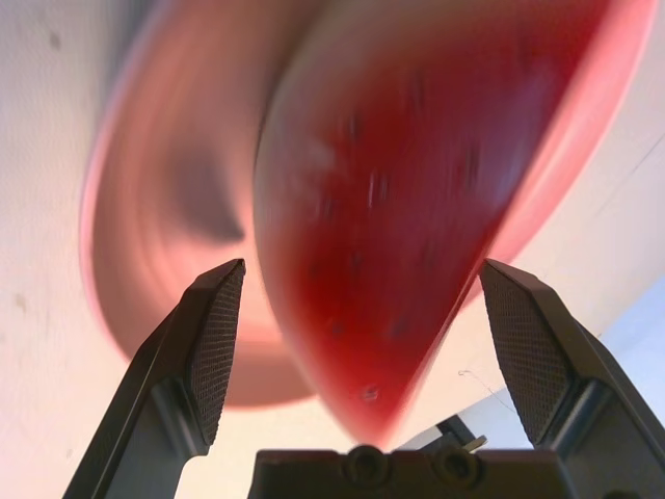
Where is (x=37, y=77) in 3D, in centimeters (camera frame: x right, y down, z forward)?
(-6.1, -3.6, 8.5)

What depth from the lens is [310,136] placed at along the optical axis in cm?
11.1

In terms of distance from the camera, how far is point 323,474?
0.201 feet

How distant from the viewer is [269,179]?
12.1 centimetres

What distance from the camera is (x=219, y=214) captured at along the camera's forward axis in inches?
5.26

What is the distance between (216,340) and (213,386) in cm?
1.1

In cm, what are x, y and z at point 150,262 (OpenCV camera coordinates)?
(-5.7, 0.4, 13.1)

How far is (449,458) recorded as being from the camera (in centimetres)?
6.3

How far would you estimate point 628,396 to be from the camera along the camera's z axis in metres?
0.072

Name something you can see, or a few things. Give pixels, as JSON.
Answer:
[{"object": "watermelon", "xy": [386, 209]}]

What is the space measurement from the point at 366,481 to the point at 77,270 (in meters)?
0.103

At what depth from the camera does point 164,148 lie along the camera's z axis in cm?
11.0

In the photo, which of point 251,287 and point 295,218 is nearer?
point 295,218

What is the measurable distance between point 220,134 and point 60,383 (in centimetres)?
10.6

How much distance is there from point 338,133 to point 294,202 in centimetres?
2.3

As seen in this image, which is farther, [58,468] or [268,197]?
[58,468]

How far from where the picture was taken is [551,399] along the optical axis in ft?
0.276

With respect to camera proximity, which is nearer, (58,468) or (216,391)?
(216,391)
